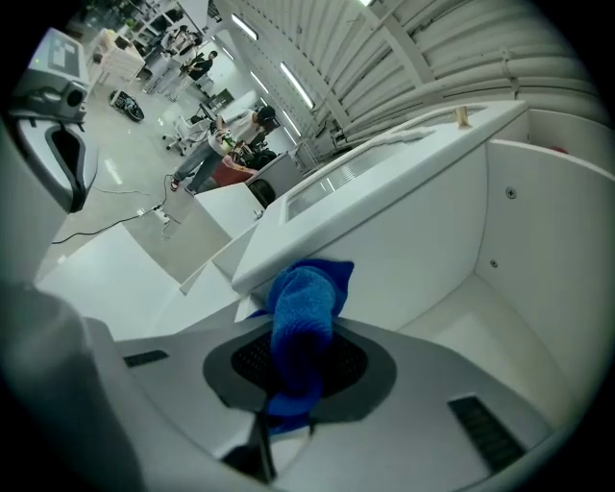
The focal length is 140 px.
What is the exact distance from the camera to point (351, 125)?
5.844 ft

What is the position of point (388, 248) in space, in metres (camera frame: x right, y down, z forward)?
(0.076, 0.006, 0.122)

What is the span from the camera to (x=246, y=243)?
39.8 centimetres

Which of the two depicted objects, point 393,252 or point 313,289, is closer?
point 313,289

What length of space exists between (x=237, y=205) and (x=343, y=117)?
8.828 feet

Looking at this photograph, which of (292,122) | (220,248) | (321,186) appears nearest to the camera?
(321,186)

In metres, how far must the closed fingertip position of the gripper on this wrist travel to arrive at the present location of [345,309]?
0.08

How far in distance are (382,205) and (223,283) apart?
46.9 cm

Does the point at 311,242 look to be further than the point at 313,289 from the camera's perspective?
Yes

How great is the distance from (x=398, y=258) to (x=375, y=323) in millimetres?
123

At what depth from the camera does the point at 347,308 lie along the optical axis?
158 millimetres

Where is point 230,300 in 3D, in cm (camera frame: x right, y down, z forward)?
(-8.2, 6.3, 14.1)

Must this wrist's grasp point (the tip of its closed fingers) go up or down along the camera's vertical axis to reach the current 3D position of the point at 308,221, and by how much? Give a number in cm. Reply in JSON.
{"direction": "up", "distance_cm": 7.1}

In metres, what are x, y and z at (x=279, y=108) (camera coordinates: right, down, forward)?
(-0.844, -4.269, 3.593)

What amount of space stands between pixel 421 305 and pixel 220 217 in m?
1.22

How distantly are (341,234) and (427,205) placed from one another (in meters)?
0.09

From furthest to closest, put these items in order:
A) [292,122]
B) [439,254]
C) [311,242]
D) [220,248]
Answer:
[292,122] → [220,248] → [439,254] → [311,242]

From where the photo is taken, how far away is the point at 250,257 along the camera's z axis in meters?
0.15

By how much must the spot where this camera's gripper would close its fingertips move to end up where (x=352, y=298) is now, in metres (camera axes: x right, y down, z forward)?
(0.058, 0.009, 0.043)

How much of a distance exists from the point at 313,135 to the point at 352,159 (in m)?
4.27

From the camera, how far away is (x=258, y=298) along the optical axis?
13.3 centimetres

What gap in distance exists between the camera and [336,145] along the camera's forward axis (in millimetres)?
2703

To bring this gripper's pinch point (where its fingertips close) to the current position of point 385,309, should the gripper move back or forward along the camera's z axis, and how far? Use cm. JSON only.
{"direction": "forward", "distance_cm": 6.8}

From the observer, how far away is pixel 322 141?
10.949ft

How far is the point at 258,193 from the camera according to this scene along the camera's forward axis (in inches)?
85.45

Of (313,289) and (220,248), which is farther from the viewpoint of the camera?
(220,248)

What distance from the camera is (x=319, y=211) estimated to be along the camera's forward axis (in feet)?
0.42
